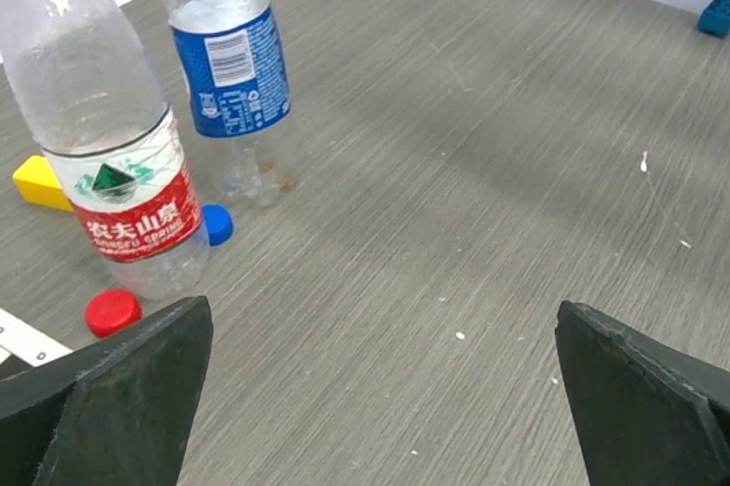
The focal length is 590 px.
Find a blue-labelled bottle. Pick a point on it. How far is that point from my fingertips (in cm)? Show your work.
Where the fingertips would meet: at (380, 313), depth ≈ 14.9 cm
Blue-labelled bottle: at (225, 33), depth ≈ 33.8 cm
Ahead = object depth - fingertip depth = 33.8 - 14.9 = 18.9 cm
Right of the fingertips ≈ -9.3 cm
Down from the fingertips ≈ -13.7 cm
Straight-line distance = √(ahead² + right² + down²) = √(18.9² + (-9.3)² + (-13.7)²) = 25.1 cm
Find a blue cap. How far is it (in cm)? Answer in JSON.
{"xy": [217, 218], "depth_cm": 41.5}
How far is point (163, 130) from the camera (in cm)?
30.9
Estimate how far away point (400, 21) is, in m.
0.63
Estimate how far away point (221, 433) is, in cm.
32.4
